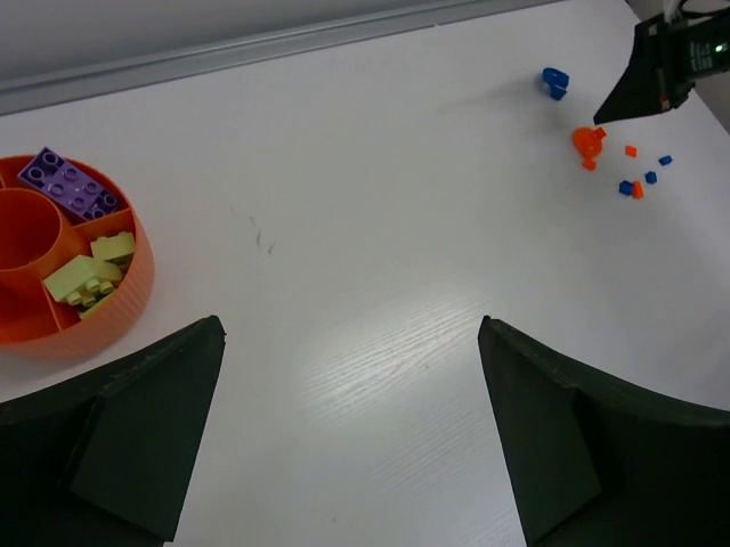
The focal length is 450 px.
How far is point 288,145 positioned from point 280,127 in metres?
0.026

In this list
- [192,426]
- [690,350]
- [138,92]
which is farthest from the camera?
[690,350]

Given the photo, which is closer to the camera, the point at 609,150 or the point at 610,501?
the point at 610,501

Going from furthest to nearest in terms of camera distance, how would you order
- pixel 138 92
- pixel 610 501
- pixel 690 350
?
pixel 690 350, pixel 138 92, pixel 610 501

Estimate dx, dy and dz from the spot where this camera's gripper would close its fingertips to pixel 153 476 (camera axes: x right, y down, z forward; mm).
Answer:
(-43, 29, -47)

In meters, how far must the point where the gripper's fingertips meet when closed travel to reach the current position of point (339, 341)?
0.298

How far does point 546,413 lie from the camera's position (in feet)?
0.313

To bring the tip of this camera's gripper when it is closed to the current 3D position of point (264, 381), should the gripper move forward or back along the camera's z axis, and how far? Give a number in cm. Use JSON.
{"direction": "forward", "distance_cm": 26.4}

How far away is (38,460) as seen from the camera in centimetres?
6.7

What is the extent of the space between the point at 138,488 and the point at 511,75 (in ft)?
2.230

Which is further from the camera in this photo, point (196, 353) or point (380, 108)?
point (380, 108)

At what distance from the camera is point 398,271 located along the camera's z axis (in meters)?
0.484

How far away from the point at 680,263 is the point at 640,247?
0.061 m

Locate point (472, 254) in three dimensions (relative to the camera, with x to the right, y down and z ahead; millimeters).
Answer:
(119, -22, 513)

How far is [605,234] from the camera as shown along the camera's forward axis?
0.571m

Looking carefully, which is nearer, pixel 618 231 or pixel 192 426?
pixel 192 426

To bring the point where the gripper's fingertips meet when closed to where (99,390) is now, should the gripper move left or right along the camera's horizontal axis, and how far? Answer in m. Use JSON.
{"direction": "left", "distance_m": 0.046}

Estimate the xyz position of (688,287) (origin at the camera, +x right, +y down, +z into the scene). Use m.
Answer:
(0.412, 0.018, 0.572)

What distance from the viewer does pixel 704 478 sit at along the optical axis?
0.177 feet

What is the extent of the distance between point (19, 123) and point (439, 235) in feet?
1.477

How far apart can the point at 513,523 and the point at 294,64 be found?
56.3cm

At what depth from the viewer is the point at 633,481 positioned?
0.213 feet

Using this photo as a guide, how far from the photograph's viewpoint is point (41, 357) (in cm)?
35.2

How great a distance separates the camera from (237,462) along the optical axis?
38.5cm

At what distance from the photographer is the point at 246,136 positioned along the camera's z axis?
0.500 meters

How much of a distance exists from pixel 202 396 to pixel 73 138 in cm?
44.4

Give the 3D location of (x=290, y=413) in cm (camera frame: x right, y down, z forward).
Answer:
(-7.3, 12.8, 40.9)
